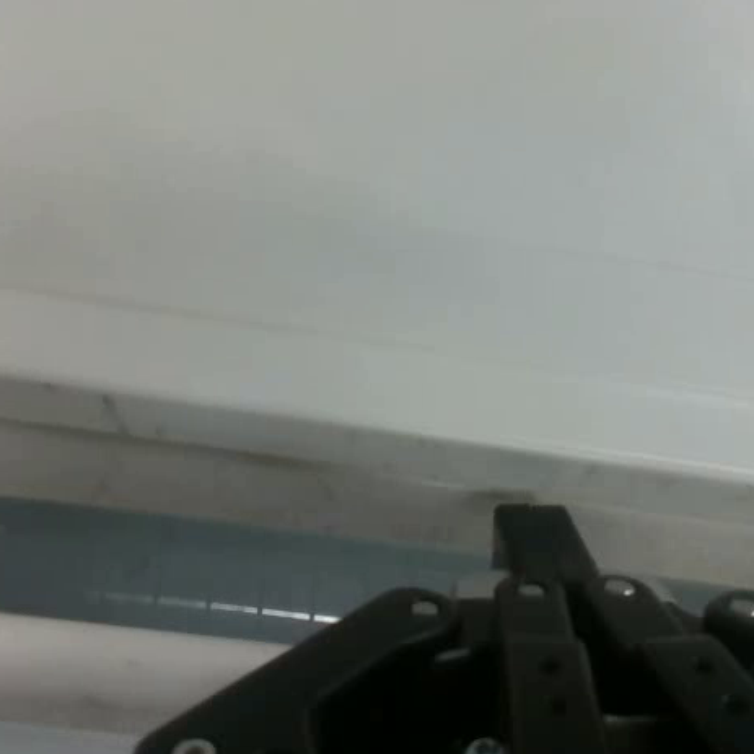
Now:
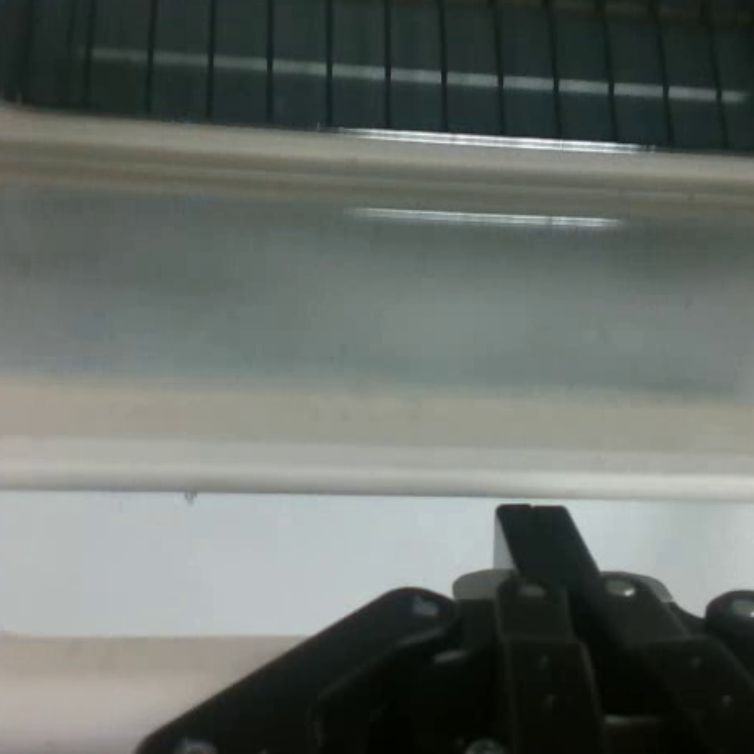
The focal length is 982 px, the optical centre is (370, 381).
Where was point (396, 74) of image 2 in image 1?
hidden
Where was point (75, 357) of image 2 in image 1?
out of view
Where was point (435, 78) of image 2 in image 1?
hidden
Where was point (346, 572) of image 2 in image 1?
out of view
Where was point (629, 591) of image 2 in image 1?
on the gripper
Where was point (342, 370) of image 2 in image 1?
out of view
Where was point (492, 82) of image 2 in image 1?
hidden
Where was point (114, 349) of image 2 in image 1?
out of view
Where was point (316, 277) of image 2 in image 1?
out of view
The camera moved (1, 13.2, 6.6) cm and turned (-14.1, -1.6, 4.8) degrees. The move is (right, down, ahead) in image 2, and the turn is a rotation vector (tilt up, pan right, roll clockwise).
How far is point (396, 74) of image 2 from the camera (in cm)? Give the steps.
In image 1: hidden, so can't triangulate
Depth ≈ 41.3 cm
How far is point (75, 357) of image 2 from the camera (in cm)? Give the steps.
In image 1: out of view, so can't triangulate
Depth ≈ 40.1 cm
